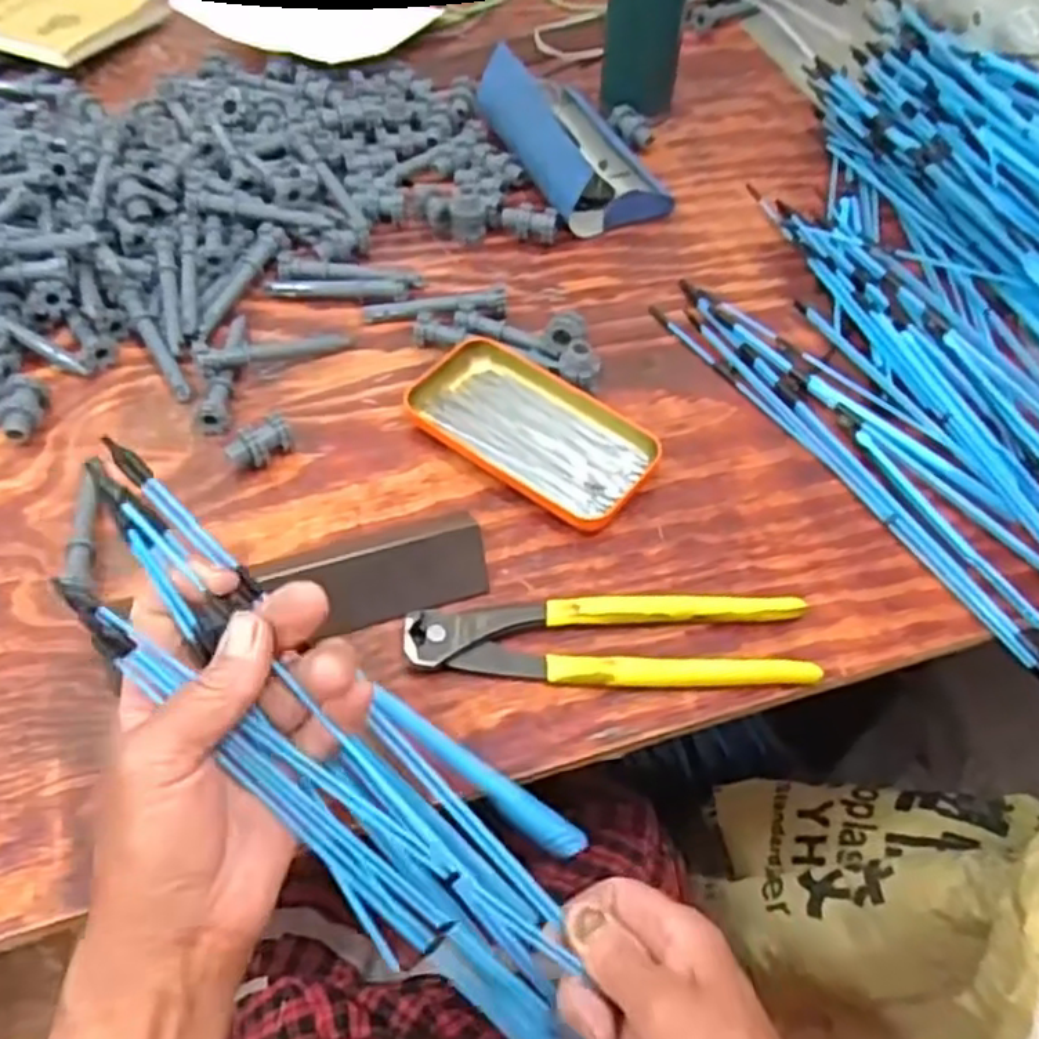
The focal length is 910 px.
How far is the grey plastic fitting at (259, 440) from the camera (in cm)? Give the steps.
Opposite edges: (228, 460), (291, 431)
Physical size parallel to the image plane ≈ 4.0 cm
Size in pixels = √((291 - 228)² + (460 - 431)²) = 69 px
Depth = focal length · physical size / size in pixels = 910 · 4.0 / 69 = 52.8 cm
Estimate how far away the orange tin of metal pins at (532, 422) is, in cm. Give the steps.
Opposite edges: (433, 366), (633, 495)
Physical size parallel to the image plane ≈ 14.0 cm
Size in pixels = √((633 - 433)² + (495 - 366)²) = 238 px
Depth = focal length · physical size / size in pixels = 910 · 14.0 / 238 = 53.5 cm
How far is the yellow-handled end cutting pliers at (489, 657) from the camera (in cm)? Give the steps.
Opposite edges: (410, 662), (817, 665)
Physical size parallel to the image plane ≈ 20.3 cm
Size in pixels = √((817 - 410)² + (665 - 662)²) = 407 px
Depth = focal length · physical size / size in pixels = 910 · 20.3 / 407 = 45.4 cm
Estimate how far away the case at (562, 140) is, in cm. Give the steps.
Opposite edges: (495, 48), (649, 221)
Physical size parallel to the image plane ≈ 17.3 cm
Size in pixels = √((649 - 495)² + (221 - 48)²) = 232 px
Depth = focal length · physical size / size in pixels = 910 · 17.3 / 232 = 67.9 cm
